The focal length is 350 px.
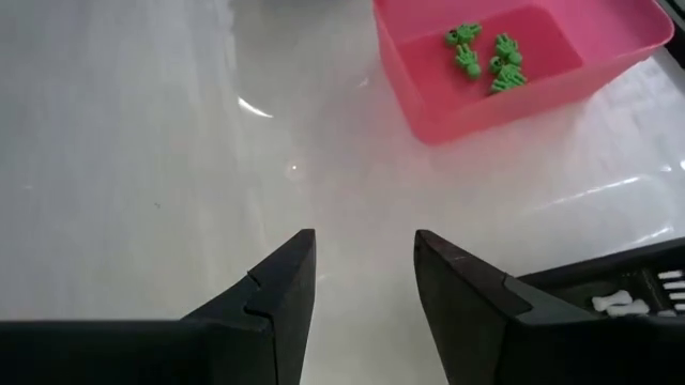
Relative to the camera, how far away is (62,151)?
322 mm

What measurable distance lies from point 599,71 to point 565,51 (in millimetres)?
80

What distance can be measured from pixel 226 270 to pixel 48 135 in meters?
0.228

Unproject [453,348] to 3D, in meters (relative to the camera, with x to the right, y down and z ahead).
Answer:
(0.026, 0.037, 0.082)

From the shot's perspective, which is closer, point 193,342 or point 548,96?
point 193,342

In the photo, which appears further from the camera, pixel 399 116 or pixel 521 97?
pixel 399 116

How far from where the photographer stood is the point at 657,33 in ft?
0.792

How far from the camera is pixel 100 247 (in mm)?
288

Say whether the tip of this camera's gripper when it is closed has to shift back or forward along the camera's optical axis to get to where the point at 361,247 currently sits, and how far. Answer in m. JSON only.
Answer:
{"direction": "forward", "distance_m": 0.162}

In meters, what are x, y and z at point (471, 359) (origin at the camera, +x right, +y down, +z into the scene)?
(0.028, 0.035, 0.074)

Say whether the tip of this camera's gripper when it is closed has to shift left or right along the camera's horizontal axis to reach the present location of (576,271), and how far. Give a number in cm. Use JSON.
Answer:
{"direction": "right", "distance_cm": 12.7}

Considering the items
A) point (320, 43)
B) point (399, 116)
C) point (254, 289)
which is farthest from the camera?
point (320, 43)

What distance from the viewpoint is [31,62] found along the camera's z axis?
1.188 feet

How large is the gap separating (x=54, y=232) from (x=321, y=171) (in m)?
0.235

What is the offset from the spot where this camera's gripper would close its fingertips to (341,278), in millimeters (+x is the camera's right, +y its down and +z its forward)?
(-10, 46, 155)

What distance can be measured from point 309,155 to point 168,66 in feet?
0.584

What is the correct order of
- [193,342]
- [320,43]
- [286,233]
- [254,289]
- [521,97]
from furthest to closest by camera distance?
[320,43] → [286,233] → [521,97] → [254,289] → [193,342]

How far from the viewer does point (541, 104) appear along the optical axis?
0.271 metres

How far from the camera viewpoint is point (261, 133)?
311mm

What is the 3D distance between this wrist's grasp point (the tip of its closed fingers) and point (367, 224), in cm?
16.8

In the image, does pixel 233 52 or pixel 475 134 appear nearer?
pixel 475 134

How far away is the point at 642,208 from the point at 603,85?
0.329ft

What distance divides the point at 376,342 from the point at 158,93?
298 mm

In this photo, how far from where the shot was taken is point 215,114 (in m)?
0.322

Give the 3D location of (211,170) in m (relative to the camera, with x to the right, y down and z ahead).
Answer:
(-0.113, -0.020, 0.303)

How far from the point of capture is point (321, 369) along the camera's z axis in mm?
245

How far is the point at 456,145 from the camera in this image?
29.2cm
